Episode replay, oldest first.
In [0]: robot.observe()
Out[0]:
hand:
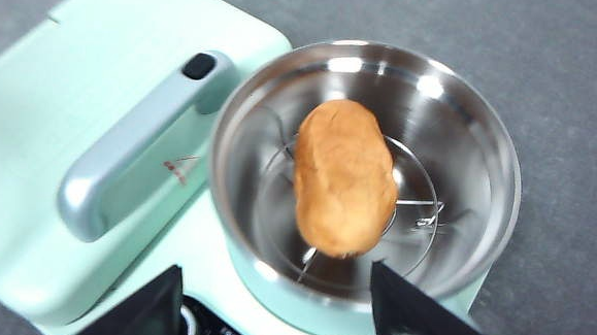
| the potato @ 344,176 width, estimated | 5.6 centimeters |
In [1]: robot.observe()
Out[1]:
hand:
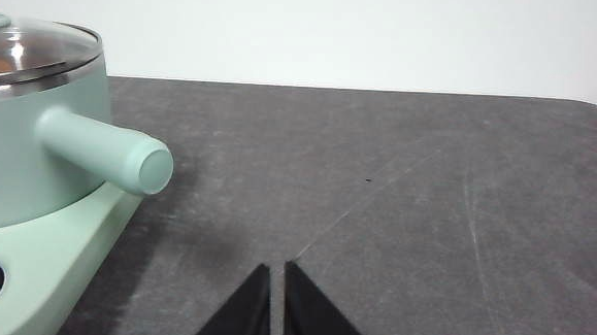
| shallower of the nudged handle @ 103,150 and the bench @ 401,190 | the nudged handle |
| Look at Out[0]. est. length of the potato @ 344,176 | 8.8 centimeters |
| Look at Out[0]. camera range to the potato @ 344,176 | 23.4 centimeters |
